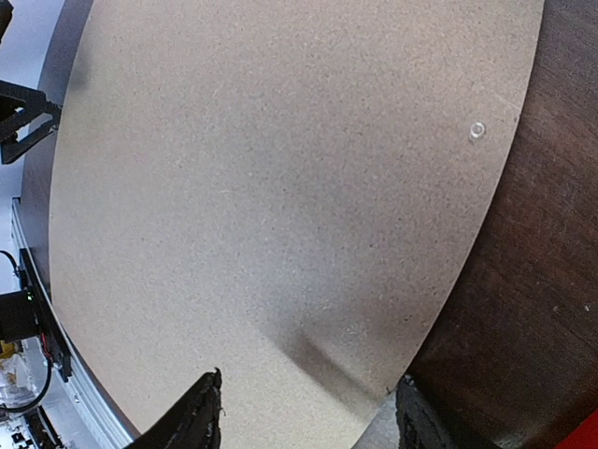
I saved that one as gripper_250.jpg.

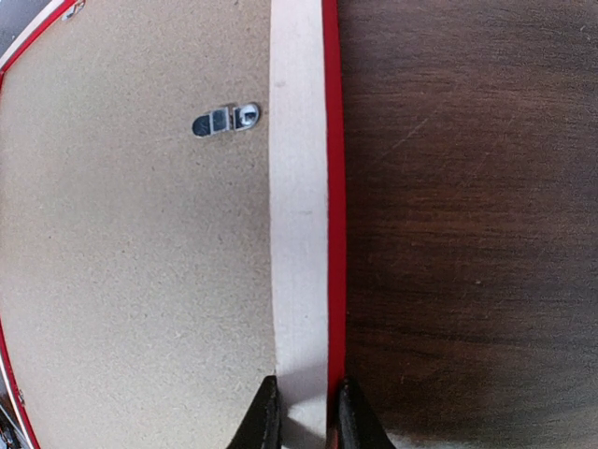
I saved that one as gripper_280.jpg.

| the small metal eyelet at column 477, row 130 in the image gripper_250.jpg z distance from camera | 0.075 meters |
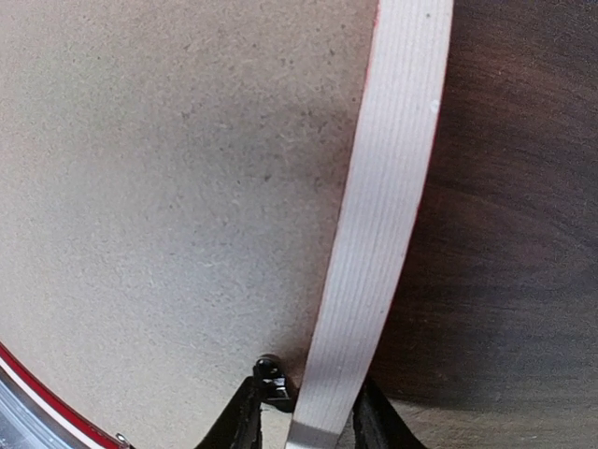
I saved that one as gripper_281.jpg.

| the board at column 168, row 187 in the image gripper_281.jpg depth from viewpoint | 0.086 meters |
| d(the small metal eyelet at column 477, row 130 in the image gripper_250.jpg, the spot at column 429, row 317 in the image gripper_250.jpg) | 0.055 meters |
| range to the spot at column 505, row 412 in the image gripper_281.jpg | 0.086 meters |
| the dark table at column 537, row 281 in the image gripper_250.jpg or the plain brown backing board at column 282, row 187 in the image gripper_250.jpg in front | The dark table |
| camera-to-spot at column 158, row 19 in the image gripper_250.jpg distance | 0.137 meters |
